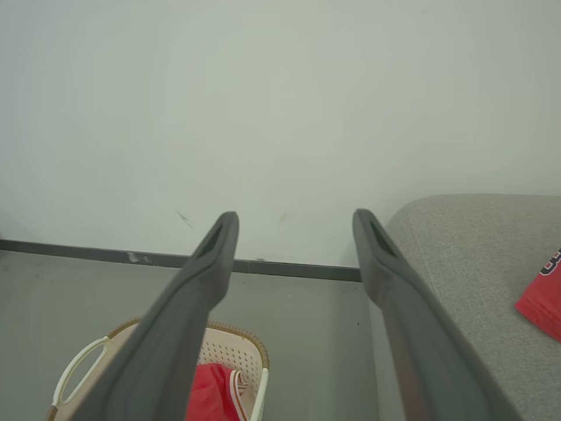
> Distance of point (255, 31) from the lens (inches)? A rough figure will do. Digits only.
19
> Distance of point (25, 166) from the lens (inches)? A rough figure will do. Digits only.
29
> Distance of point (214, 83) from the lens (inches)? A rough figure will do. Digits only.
21
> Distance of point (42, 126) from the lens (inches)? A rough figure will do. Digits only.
26
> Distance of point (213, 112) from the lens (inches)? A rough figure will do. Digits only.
22
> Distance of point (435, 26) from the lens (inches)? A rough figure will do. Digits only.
17
